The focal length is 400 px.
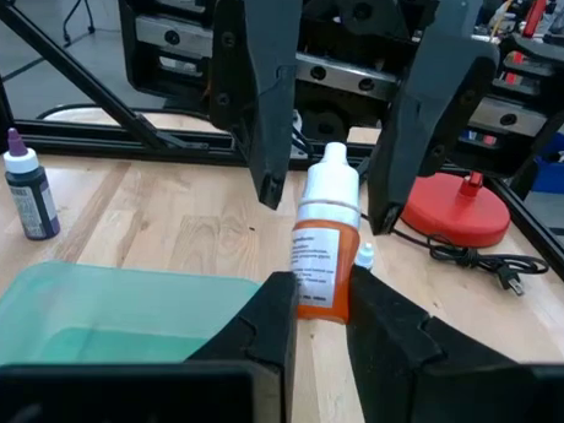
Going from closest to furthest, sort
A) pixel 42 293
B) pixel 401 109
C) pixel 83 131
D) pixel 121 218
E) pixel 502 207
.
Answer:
pixel 401 109 → pixel 42 293 → pixel 121 218 → pixel 502 207 → pixel 83 131

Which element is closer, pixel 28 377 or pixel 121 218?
pixel 28 377

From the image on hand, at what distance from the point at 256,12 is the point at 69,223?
401 millimetres

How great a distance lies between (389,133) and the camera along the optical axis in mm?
128

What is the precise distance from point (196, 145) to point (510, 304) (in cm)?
44.5

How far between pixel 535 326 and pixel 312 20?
1.241 ft

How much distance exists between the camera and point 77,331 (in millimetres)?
329

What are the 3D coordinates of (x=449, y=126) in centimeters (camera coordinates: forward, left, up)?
(15.4, -6.5, 3.3)

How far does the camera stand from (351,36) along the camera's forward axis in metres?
0.154

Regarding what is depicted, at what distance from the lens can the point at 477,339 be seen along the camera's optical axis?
0.366m

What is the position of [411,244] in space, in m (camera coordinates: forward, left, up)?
(0.473, -0.154, -0.040)

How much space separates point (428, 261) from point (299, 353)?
201 millimetres

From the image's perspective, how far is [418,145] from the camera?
4.85 inches

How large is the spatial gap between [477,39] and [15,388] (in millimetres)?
155

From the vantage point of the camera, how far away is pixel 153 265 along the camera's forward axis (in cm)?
40.4

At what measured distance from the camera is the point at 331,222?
0.327 feet

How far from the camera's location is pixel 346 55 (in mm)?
158

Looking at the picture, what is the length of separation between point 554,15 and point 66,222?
9.403 feet

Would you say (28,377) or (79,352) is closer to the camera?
(28,377)

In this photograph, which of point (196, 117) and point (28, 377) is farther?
point (196, 117)

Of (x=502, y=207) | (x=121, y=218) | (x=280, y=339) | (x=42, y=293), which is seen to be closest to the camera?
(x=280, y=339)

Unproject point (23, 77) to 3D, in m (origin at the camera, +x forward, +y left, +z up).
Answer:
(2.817, 1.853, 0.959)

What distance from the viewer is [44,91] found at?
2657mm
